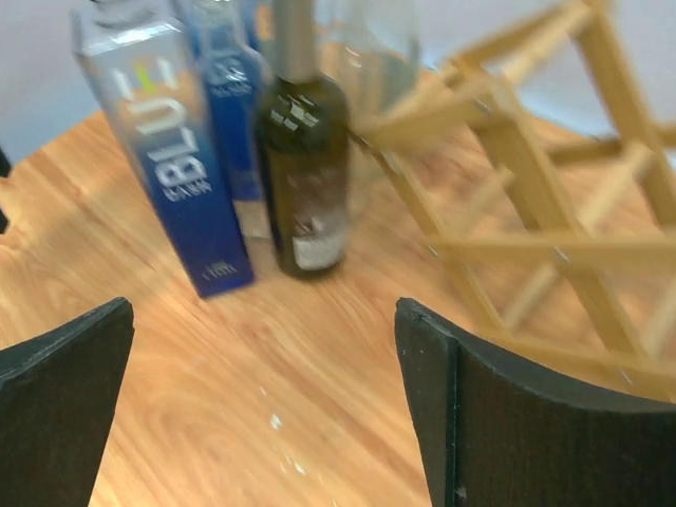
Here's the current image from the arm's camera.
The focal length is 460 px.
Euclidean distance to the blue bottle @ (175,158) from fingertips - 18.4 cm
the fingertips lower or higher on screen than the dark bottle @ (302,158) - lower
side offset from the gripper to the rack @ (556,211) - right: 17.0 cm
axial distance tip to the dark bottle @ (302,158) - 17.1 cm
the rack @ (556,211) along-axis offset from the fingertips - 11.1 cm
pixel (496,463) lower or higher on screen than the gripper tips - lower
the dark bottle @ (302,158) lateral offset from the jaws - right: 2.0 cm
